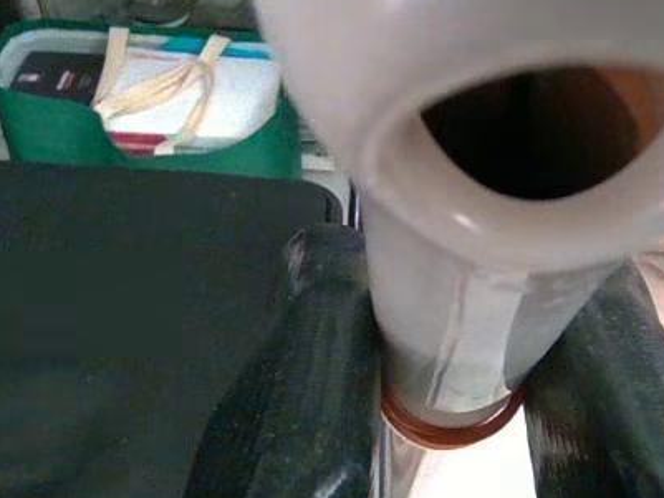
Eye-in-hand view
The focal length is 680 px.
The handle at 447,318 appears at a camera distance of 6.4 cm.
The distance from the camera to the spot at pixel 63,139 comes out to 81.6 cm.
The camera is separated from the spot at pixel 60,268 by 46.8 cm.
